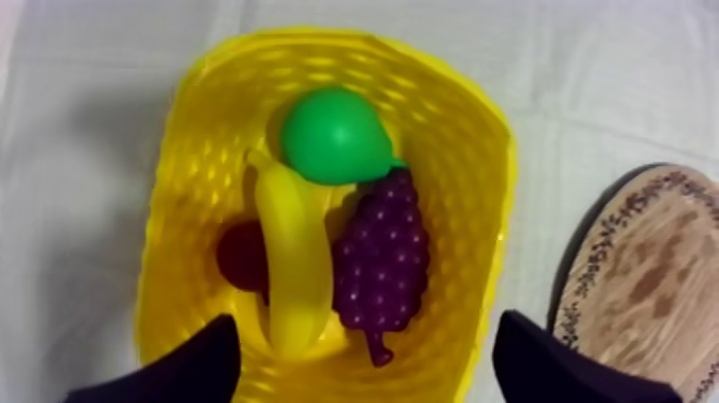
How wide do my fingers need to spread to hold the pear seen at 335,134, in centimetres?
It measures about 6.9 cm.
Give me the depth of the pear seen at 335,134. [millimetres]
Close to 259 mm.
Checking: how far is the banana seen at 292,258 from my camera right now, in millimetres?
It's roughly 246 mm from the lens.
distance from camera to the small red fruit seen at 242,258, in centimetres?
Close to 27.3 cm.
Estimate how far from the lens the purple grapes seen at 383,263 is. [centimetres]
Depth: 27.1 cm.
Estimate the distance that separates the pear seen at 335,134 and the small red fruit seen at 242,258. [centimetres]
Close to 10.4 cm.
